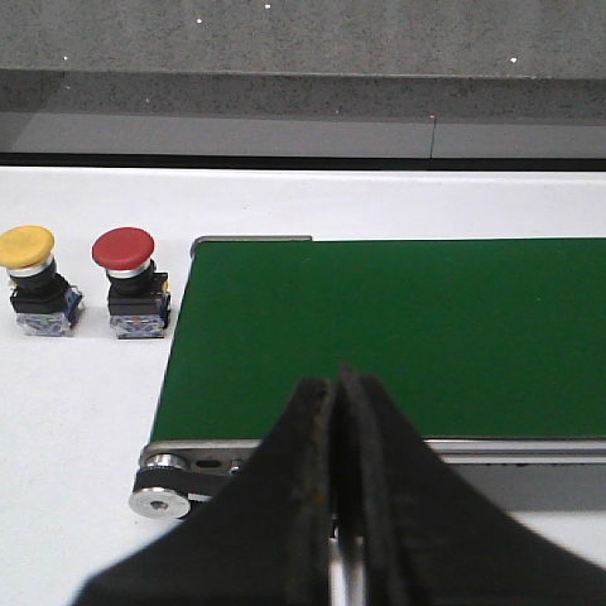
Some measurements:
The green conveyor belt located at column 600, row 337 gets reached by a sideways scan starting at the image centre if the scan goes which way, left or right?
right
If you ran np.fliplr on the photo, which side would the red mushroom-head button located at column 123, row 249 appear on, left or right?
right
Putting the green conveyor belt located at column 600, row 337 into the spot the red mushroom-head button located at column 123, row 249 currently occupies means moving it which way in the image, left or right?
left
